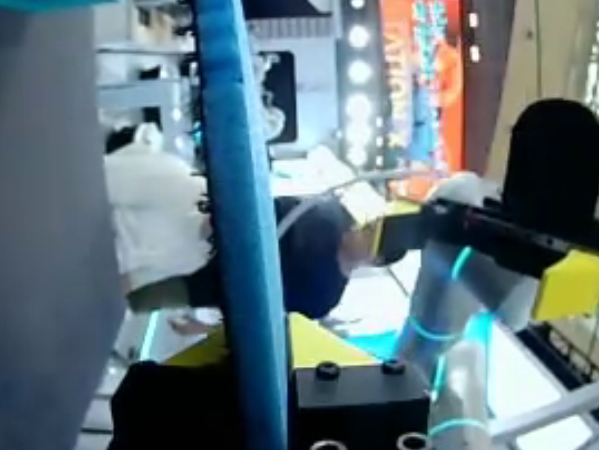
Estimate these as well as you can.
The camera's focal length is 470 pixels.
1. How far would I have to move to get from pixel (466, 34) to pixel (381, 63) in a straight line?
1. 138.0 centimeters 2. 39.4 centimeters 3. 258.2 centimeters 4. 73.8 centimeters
1.
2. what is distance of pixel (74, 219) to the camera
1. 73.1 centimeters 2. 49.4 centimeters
1.
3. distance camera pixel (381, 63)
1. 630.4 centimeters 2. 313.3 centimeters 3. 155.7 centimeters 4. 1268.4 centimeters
1.
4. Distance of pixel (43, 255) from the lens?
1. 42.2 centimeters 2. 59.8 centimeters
2.
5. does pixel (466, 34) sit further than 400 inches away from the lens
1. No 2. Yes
1.
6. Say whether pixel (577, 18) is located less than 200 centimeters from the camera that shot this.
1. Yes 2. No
2.
